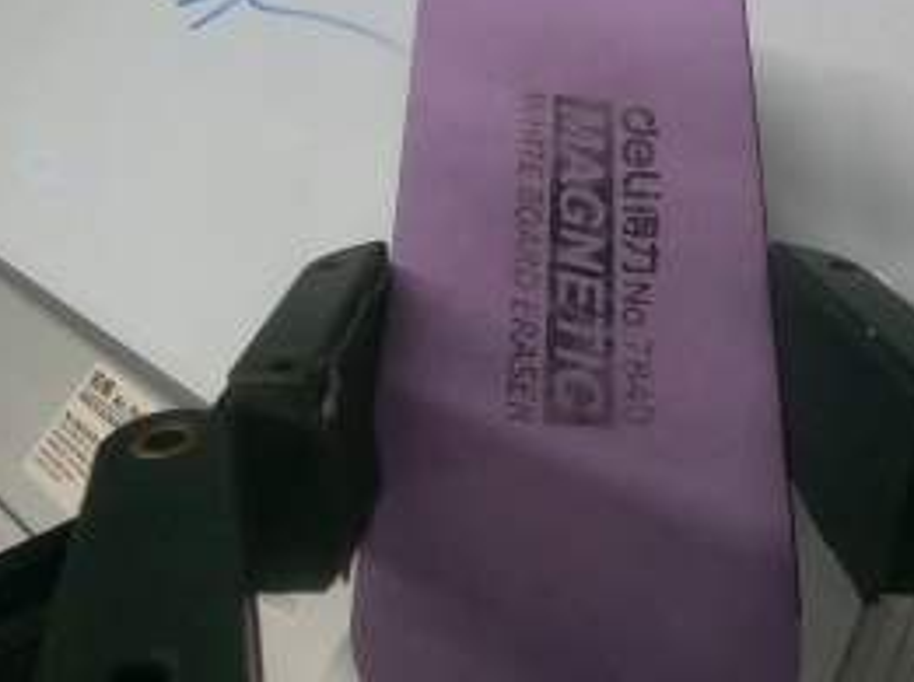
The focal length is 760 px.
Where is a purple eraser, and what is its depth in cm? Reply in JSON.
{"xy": [579, 550], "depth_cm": 8.0}
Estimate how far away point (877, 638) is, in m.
0.118
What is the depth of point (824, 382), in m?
0.080
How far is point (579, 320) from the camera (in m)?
0.088
